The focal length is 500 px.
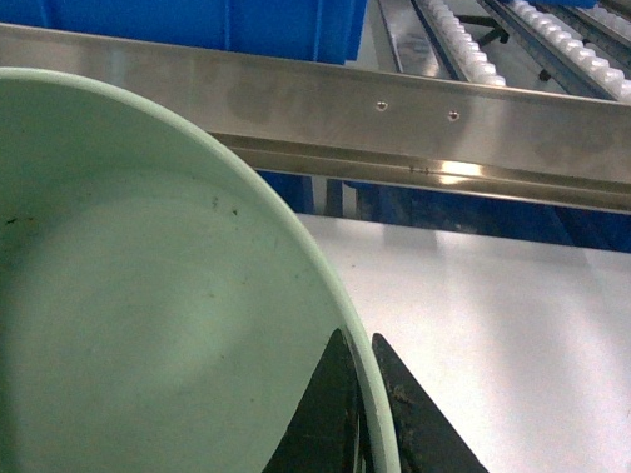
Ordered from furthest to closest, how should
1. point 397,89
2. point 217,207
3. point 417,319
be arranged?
1. point 417,319
2. point 397,89
3. point 217,207

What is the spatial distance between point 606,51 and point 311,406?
84.8 centimetres

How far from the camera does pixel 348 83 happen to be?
14.91 inches

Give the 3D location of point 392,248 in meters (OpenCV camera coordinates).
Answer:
(0.080, 0.012, 0.522)

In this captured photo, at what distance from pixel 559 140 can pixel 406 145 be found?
0.125 m

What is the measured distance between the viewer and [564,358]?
0.445 meters

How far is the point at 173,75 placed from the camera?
14.84 inches

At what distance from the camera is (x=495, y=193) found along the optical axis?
0.445 metres

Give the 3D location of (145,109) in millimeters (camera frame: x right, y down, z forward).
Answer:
(-23, -17, 67)

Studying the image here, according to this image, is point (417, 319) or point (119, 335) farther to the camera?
point (417, 319)

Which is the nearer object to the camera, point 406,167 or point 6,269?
point 6,269

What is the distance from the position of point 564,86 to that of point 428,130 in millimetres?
268

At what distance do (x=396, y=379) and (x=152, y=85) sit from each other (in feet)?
1.189

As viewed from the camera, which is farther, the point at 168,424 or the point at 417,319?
the point at 417,319

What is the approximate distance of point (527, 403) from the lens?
0.411m

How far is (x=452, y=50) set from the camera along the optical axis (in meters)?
0.574

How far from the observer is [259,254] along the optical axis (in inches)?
4.08

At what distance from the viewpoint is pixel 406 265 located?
50.6 cm

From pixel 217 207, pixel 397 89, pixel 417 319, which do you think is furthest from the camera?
pixel 417 319

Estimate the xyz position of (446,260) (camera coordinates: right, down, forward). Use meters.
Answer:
(0.135, 0.025, 0.518)

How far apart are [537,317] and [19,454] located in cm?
45.6

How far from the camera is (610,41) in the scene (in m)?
0.730
